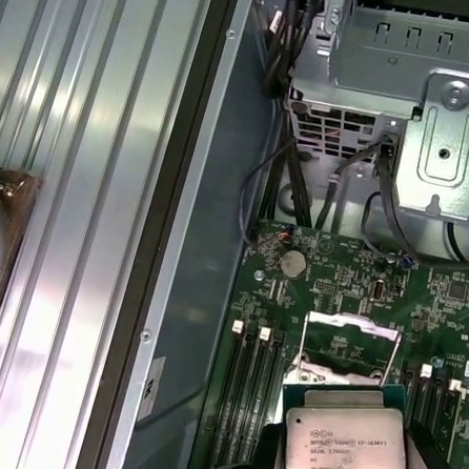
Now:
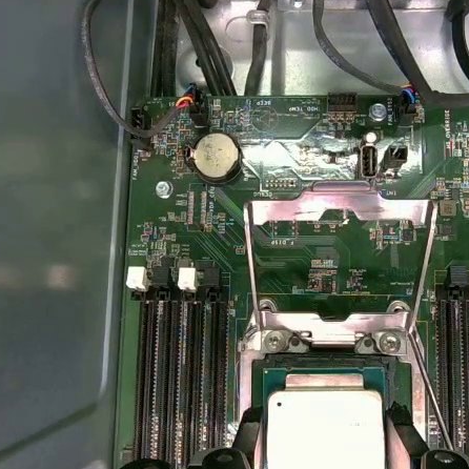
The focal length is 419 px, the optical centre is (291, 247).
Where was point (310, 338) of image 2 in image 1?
[324, 380]
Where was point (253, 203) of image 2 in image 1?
[311, 312]
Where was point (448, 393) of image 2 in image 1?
hidden
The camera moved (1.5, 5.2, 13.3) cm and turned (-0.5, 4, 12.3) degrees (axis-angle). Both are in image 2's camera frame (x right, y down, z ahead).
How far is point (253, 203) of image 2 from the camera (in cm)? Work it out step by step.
Same point in image 1: (311, 312)
Lens distortion: small
Corrected for the turn = (311, 312) rotated by (0.5, -4, -12.3) degrees = (295, 306)
Disparity in y = 306 - 203 = 103 px
Pixels from centre = 306 - 247 = 59 px
Depth = (focal length * move down - pixels from centre * move ahead) / disparity = (419 * 5.2 - 59 * 13.3) / 103 = (2178.8 - 784.7) / 103 = 1394.1 / 103 = 13.5 cm
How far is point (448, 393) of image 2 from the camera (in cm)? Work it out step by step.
Same point in image 1: hidden, so can't triangulate
Depth by eye ≈ 16.7 cm
